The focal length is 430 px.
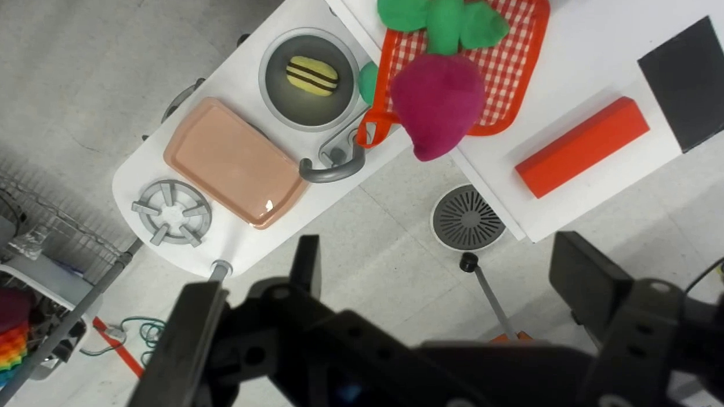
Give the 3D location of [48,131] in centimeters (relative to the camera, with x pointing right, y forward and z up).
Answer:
(-87.5, 118.7, 20.0)

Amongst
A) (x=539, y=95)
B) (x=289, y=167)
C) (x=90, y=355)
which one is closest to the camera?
(x=539, y=95)

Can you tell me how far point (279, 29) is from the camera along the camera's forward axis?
648 mm

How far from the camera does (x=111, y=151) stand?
3.946 ft

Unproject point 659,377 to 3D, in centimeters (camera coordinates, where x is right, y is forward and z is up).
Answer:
(5.3, 7.6, -3.1)

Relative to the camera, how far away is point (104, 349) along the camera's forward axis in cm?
154.0

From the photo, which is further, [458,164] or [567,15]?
[458,164]

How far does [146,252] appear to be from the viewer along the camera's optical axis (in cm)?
135.1

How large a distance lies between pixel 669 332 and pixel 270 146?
66.3 centimetres

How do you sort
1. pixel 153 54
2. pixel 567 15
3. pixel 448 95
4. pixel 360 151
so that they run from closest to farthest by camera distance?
pixel 448 95
pixel 567 15
pixel 360 151
pixel 153 54

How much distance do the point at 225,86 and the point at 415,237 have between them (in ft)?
2.624

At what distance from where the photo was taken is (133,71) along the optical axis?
110.8 centimetres

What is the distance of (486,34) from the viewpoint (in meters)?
0.282

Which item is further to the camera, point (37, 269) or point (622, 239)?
point (622, 239)

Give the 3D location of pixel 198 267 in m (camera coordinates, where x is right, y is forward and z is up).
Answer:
(-0.323, 0.839, -0.127)

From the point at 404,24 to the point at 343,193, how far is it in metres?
0.496

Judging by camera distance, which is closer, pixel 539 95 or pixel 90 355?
pixel 539 95

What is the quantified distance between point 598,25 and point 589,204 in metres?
0.140

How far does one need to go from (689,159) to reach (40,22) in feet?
5.707

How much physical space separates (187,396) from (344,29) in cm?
64.3

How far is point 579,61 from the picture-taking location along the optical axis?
0.301 m

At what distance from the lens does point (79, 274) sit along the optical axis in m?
1.221

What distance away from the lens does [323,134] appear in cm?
71.8
